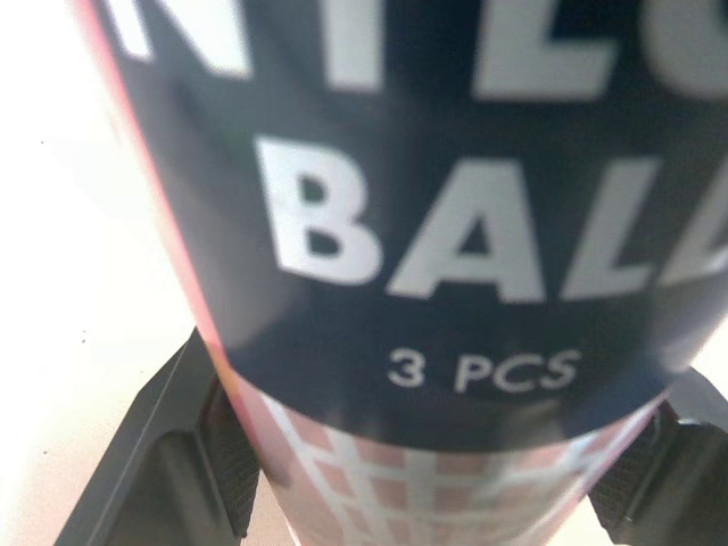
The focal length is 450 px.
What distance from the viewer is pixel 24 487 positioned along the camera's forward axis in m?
0.102

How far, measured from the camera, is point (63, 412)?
0.361 feet

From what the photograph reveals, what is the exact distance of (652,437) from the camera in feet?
0.209

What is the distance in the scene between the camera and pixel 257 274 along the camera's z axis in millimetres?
62

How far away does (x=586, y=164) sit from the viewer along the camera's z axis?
0.047m

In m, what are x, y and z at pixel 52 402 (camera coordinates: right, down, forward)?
(-0.079, 0.033, 0.112)

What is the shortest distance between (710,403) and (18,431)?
0.145 meters

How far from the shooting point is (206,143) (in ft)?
0.176

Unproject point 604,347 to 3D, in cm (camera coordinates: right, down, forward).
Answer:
(3.4, 1.1, 6.2)

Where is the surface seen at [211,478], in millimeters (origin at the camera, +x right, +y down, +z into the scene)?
(-23, 31, 66)

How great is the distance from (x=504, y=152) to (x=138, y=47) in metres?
0.043

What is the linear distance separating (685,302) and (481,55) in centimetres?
4.5

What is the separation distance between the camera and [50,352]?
4.70 inches

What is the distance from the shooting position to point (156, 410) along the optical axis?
2.57 inches

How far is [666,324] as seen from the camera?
0.205 feet
